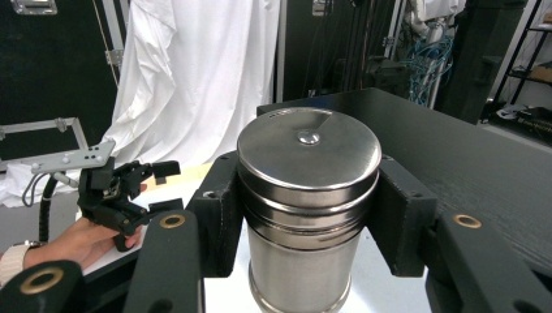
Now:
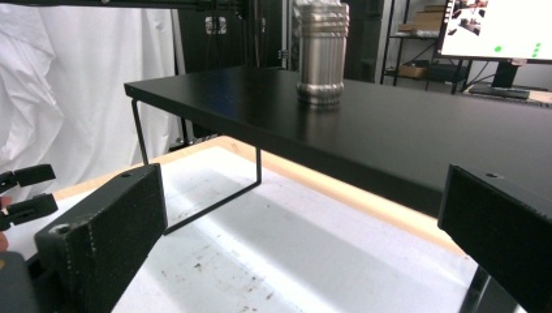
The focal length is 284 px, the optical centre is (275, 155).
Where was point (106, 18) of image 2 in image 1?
out of view
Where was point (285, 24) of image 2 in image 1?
[397, 8]
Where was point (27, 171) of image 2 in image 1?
[161, 165]
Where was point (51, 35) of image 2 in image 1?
[176, 12]
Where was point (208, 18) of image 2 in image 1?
out of view
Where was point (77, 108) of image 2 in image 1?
[186, 80]
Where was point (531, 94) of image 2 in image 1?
out of view
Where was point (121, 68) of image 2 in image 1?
[228, 45]
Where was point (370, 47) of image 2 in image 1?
[499, 42]
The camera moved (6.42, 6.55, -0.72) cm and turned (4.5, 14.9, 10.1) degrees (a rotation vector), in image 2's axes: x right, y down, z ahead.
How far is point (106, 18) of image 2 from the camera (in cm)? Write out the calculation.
Same point in image 1: out of view, so can't triangulate
Depth ≈ 150.7 cm
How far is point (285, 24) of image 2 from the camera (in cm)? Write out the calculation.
Same point in image 1: (397, 8)
Lens distortion: small
Without the rotation = (397, 8) rotated by (-4.5, -14.9, -10.1) degrees = (292, 32)
Disparity in y = 32 - 24 = 8 px, too small to triangulate
Depth ≈ 244.0 cm
